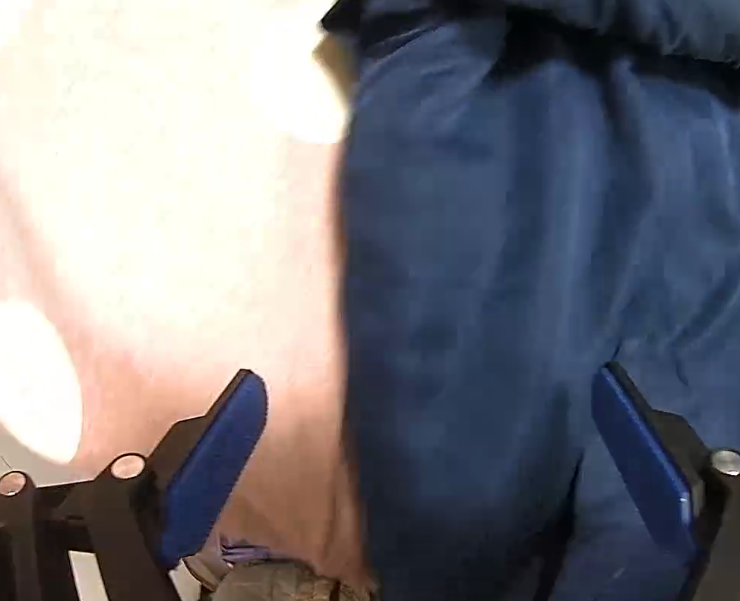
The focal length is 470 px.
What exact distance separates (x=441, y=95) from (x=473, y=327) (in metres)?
0.071

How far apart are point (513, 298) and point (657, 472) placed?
6.8 cm

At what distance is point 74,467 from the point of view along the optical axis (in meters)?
0.135

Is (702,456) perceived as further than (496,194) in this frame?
No

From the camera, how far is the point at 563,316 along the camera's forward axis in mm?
129

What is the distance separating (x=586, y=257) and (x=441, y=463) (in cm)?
7.7

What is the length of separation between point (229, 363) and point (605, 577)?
5.46 inches

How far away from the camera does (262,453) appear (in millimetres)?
140

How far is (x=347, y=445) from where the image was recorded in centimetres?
14.1

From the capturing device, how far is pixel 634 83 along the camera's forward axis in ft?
0.456

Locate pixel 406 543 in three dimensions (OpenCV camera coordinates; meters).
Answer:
(0.009, 0.076, 0.132)

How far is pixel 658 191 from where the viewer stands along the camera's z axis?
13.7 centimetres

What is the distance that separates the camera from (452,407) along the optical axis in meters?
0.130

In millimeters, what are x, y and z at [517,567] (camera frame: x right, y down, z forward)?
(43, 88, 128)

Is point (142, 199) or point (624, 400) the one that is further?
point (142, 199)

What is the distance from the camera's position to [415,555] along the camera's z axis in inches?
5.16

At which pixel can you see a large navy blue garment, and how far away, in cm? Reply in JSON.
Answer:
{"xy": [624, 186], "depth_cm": 13.9}

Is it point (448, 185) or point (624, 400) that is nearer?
point (624, 400)
